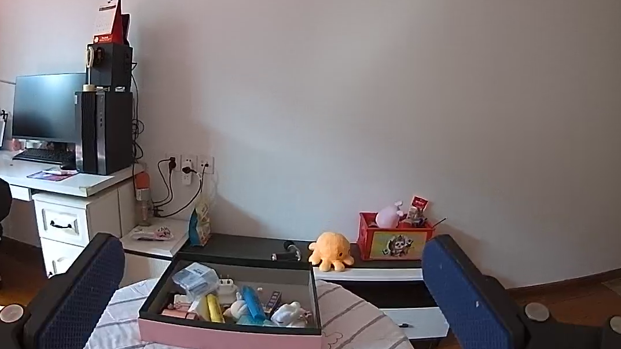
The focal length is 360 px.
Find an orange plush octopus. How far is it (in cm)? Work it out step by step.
Position in the image: (331, 250)
Edge pixels: (310, 252), (351, 252)
Apparent size = 351 − 310 = 41 px
True size ≈ 17.3 cm
Depth = focal length × true size ÷ apparent size = 360 × 17.3 ÷ 41 = 151.9 cm
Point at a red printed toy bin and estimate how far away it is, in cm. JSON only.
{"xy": [396, 242], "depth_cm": 147.5}
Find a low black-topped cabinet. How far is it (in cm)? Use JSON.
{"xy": [243, 247], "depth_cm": 160.4}
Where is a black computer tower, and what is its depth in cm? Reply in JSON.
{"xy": [104, 131], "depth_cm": 142.8}
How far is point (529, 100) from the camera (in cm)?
156.3
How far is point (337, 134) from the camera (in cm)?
167.5
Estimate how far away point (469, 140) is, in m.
1.616
